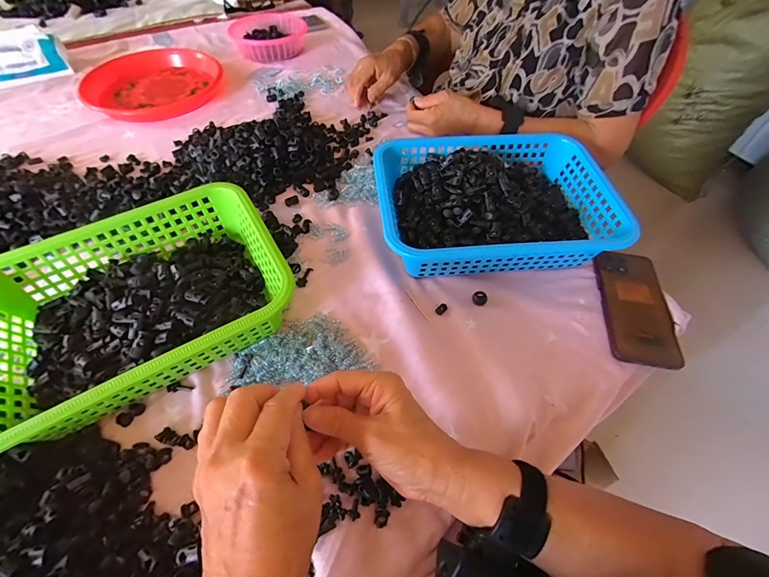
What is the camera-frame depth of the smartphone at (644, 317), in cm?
44.5
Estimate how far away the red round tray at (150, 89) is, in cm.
70.5
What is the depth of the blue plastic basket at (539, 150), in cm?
48.5
